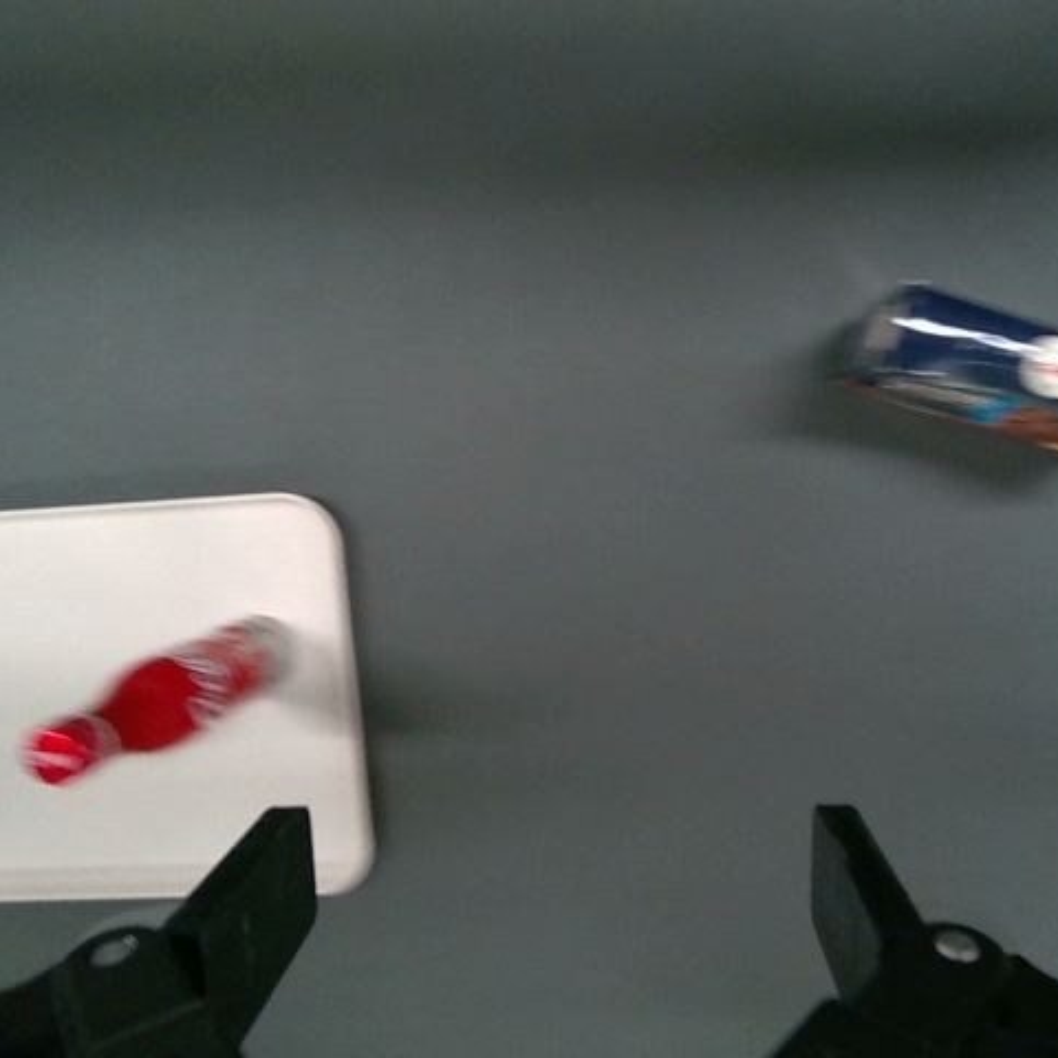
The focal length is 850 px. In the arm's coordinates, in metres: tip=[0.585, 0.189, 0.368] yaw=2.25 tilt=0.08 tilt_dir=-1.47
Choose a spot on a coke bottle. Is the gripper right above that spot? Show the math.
Coke bottle: pixel (157, 697)
Where the gripper would land: (634, 561)
Gap right in the picture ≈ -0.236 m
Gap up in the picture ≈ -0.050 m
Picture right, in the arm's axes = (cos(yaw), sin(yaw)) = (cos(2.25), sin(2.25)) = (-0.628, 0.778)
Picture up, in the arm's axes = (-sin(yaw), cos(yaw)) = (-0.778, -0.628)
Move = gap right × picture right + gap up × picture up = -0.236 × (-0.628, 0.778) + (-0.050) × (-0.778, -0.628) = (0.187, -0.152) m
Target = tip + move = (0.585, 0.189) + (0.187, -0.152) = (0.772, 0.037) m
Distance to move = √(0.187² + (-0.152)²) = 0.241 m
Lined up (within 0.02 m)? 0.241 ≥ 0.02, so no
